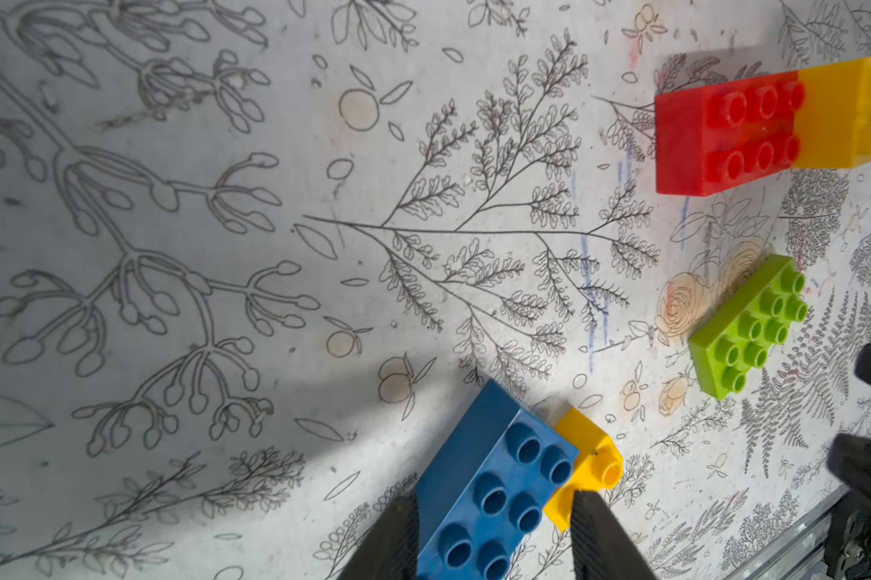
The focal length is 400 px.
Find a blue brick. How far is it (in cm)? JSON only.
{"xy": [492, 530], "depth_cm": 11.9}
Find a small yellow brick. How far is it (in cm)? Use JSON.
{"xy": [588, 465], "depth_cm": 13.3}
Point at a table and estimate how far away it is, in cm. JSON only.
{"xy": [220, 232], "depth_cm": 8.8}
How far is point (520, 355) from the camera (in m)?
0.133
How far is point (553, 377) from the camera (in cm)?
14.3
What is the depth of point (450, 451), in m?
0.123
